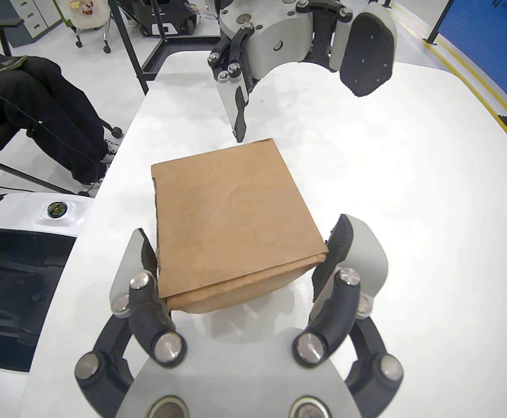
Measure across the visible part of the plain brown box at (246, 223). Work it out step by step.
True size: about 7.9 cm
Edges: (157, 243), (308, 210)
Apparent size = sqrt((308 - 157)^2 + (243 - 210)^2) = 155 px
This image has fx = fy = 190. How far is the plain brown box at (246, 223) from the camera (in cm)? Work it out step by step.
Distance from the camera = focal length * true size / apparent size = 190 * 7.9 / 155 = 9.7 cm
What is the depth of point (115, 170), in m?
0.226
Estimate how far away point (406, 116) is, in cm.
27.7
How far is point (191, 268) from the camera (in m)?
0.090
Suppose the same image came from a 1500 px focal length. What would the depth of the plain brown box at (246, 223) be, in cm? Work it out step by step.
Distance from the camera = focal length * true size / apparent size = 1500 * 7.9 / 155 = 76.5 cm
